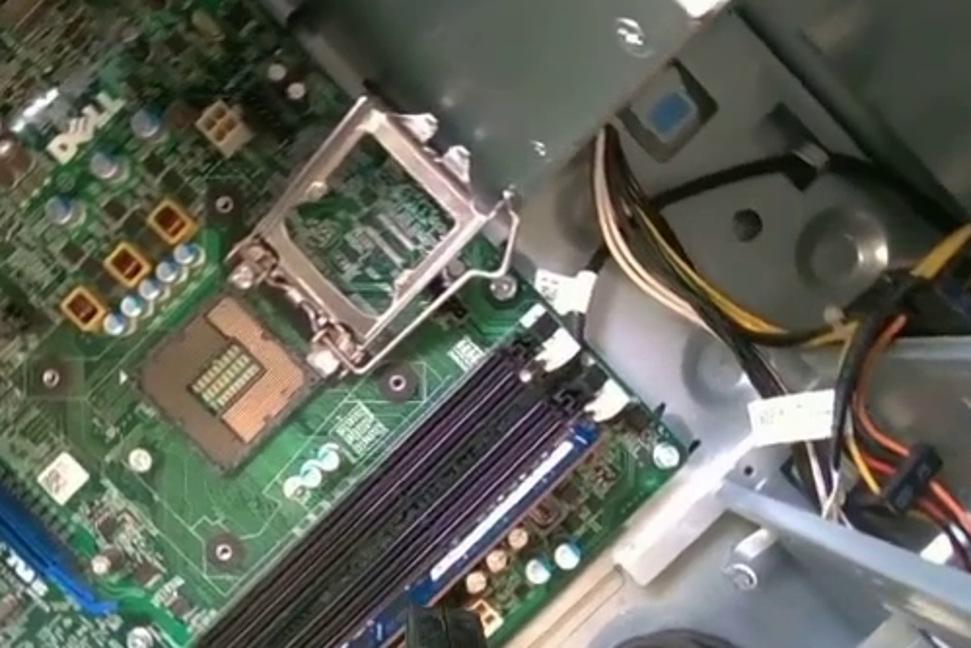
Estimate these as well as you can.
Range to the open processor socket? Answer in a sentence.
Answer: From the lens, the open processor socket is about 9.2 in away.
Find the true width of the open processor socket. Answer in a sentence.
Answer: The width of the open processor socket is 1.6 in.
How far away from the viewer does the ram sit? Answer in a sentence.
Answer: The ram lies at roughly 8.5 in from the camera.
